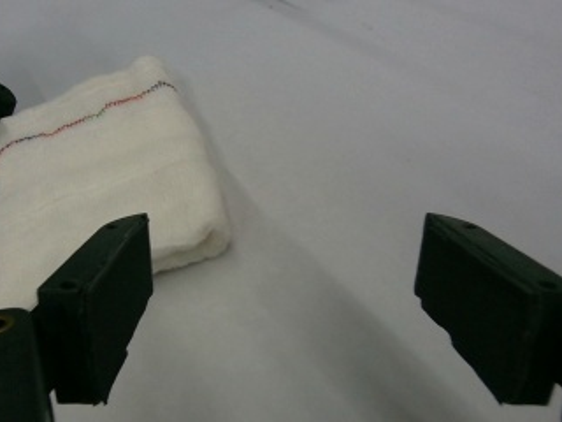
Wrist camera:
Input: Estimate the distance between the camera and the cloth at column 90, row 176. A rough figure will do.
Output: 18 cm
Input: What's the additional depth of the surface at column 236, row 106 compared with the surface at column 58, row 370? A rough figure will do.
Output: 15 cm
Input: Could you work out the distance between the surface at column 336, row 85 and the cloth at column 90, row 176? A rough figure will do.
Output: 14 cm
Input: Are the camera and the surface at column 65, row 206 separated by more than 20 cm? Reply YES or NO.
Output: NO
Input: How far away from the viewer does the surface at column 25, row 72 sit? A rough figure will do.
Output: 27 cm
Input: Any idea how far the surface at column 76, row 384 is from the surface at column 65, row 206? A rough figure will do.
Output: 12 cm
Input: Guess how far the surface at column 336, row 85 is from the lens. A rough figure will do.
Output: 22 cm
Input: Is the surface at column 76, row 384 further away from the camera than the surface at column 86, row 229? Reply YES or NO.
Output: NO
